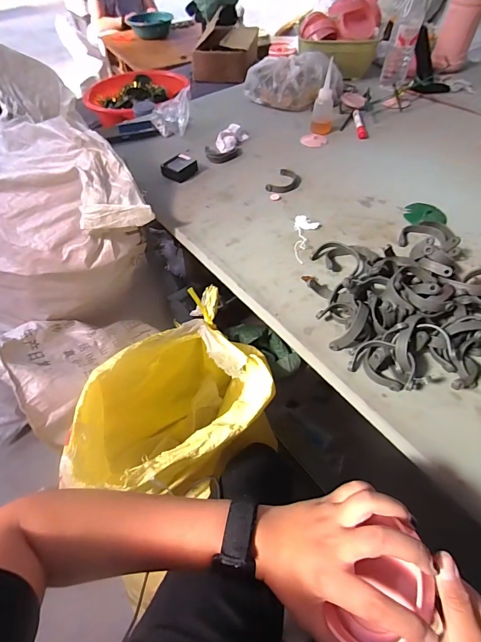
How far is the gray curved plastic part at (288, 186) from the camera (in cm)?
74.2
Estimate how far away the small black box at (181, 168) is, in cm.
76.5
